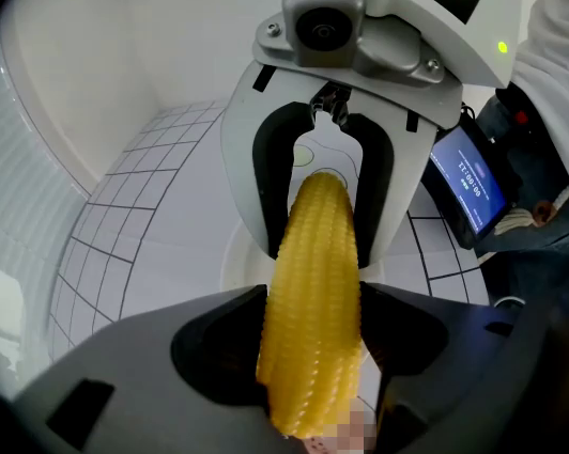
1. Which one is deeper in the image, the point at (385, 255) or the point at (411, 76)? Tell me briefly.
The point at (385, 255).
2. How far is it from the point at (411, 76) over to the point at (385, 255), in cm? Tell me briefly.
~13.6 centimeters
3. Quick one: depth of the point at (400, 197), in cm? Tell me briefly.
8.6 centimeters from the camera.
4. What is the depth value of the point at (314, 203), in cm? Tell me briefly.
Close to 8.1 centimeters.
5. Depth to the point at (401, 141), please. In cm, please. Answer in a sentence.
The point at (401, 141) sits about 7.2 centimeters away.
